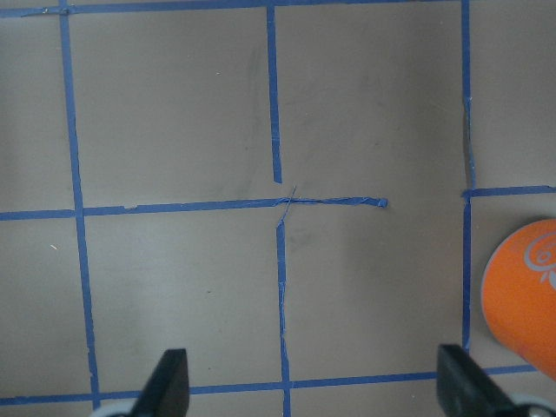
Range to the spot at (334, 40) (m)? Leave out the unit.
0.482
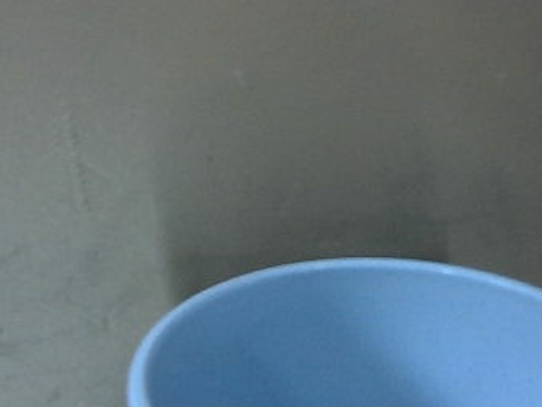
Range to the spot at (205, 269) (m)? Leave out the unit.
0.156
